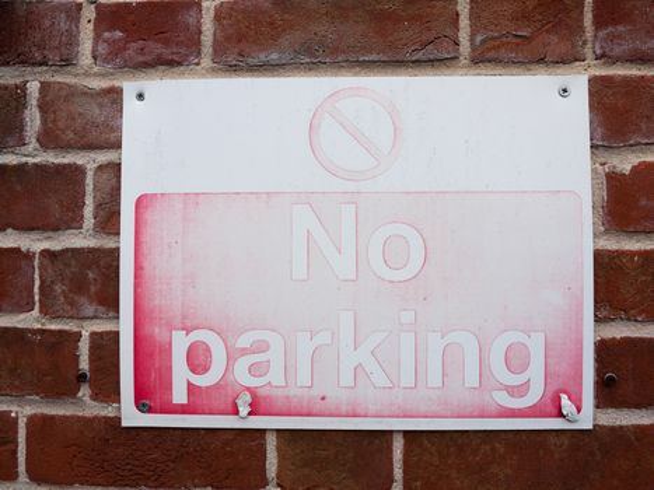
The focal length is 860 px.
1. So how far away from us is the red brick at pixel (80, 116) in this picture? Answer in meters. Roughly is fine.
0.77 metres
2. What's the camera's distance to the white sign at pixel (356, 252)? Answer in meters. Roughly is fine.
0.75 metres
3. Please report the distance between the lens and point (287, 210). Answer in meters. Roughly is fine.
0.75 metres
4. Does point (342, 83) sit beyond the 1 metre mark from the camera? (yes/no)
no
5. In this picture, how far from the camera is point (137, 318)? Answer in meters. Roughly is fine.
0.76 metres
